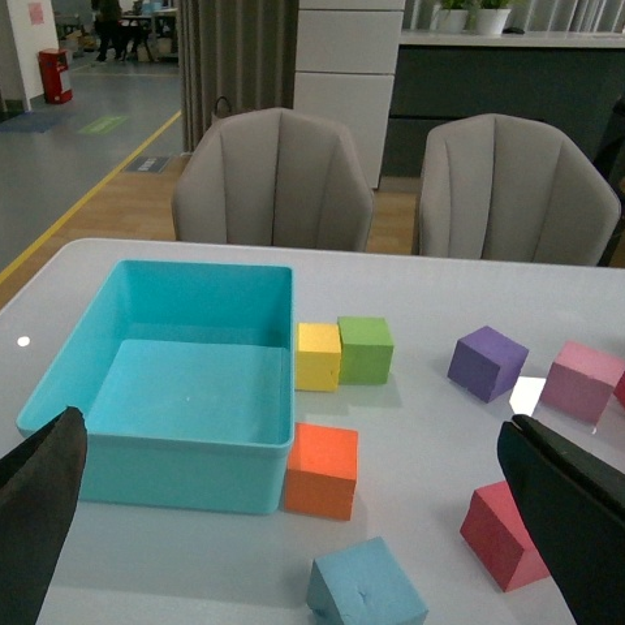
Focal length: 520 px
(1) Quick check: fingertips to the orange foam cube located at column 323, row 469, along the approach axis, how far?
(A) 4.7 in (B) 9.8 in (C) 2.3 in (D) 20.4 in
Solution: B
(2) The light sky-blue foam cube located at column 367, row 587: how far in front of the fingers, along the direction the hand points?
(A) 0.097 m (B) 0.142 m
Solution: B
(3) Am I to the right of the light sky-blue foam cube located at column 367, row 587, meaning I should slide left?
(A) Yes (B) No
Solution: B
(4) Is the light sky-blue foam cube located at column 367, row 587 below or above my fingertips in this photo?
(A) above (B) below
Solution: B
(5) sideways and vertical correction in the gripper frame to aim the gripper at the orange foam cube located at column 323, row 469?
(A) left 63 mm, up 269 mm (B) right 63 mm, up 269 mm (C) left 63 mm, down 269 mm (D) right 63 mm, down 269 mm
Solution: D
